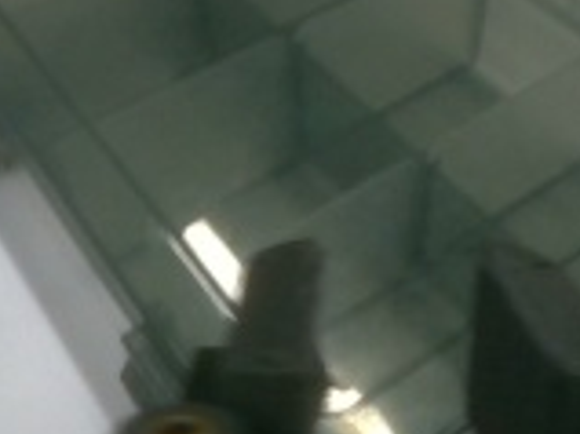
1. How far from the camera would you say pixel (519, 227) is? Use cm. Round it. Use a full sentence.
Relative to the camera, pixel (519, 227) sits at a depth of 20 centimetres.
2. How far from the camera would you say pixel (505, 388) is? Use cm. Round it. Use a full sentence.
Relative to the camera, pixel (505, 388) sits at a depth of 9 centimetres.
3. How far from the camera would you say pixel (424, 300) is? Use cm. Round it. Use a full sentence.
Relative to the camera, pixel (424, 300) sits at a depth of 19 centimetres.
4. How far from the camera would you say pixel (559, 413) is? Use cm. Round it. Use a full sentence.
Relative to the camera, pixel (559, 413) sits at a depth of 7 centimetres.
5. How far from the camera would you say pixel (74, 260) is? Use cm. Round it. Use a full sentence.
Relative to the camera, pixel (74, 260) sits at a depth of 20 centimetres.
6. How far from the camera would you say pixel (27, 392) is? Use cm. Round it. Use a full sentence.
Relative to the camera, pixel (27, 392) sits at a depth of 18 centimetres.
